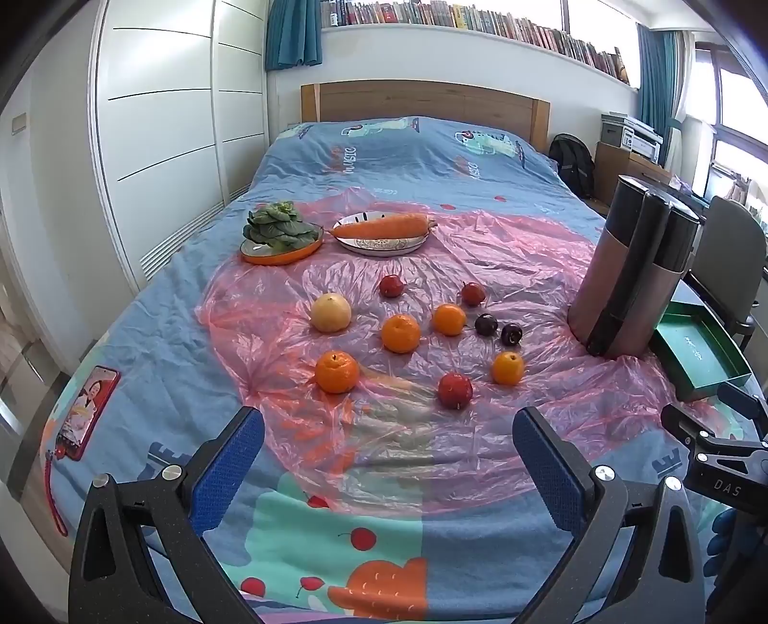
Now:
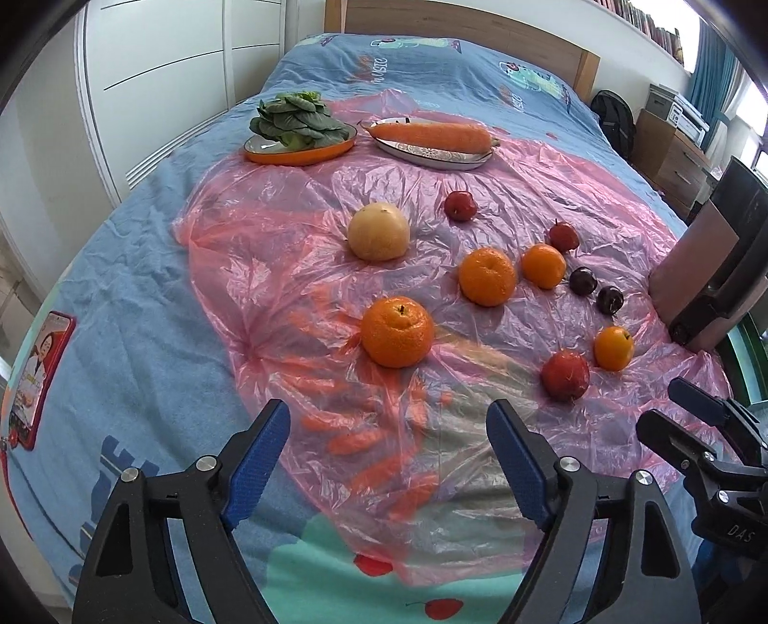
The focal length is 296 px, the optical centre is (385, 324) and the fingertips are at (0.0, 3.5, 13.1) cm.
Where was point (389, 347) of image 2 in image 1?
[329, 380]
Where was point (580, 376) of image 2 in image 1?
[463, 390]
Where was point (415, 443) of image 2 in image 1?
[344, 432]
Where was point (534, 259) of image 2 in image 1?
[438, 316]
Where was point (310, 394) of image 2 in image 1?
[285, 408]
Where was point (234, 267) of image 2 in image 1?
[240, 339]
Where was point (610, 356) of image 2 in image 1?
[500, 375]
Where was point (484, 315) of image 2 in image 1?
[398, 359]
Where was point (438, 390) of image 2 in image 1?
[361, 404]
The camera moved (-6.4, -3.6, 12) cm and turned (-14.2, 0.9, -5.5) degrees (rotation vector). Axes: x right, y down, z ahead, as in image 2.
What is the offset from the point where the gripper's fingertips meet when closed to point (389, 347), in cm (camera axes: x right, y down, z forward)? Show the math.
Same point in image 1: (329, 380)
Lens distortion: small
Without the rotation = (329, 380) rotated by (14.2, -0.9, 5.5) degrees = (323, 300)
Parallax in x = 323 - 389 = -66 px
Pixels from centre = 323 - 385 = -62 px
Depth = (focal length * move right - pixels from centre * move ahead) / parallax = (296 * (-6.4) - (-62) * 12) / (-66) = (-1894.4 - (-744)) / (-66) = -1150.4 / (-66) = 17.4 cm
Right of the camera = (x - centre x) * depth / focal length = (389 - 385) * 17.4 / 296 = 0.2 cm
Down from the camera = (y - centre y) * depth / focal length = (347 - 324) * 17.4 / 296 = 1.4 cm
Offset = (right, down, depth) - fingertips = (0.2, 1.4, 17.4) - (0.0, 3.5, 13.1) = (0.2, -2.1, 4.3) cm
Is that point where the fingertips would close? no
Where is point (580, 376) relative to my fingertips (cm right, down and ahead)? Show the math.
Same point in image 1: (463, 390)
Lens distortion: too large to triangulate
Depth ~ 16.4 cm
Right of the camera ~ 13.1 cm
Down from the camera ~ 3.5 cm
Offset = (right, down, depth) - fingertips = (13.1, 3.5, 16.4) - (0.0, 3.5, 13.1) = (13.1, 0.0, 3.3) cm
Is that point where the fingertips would close? no
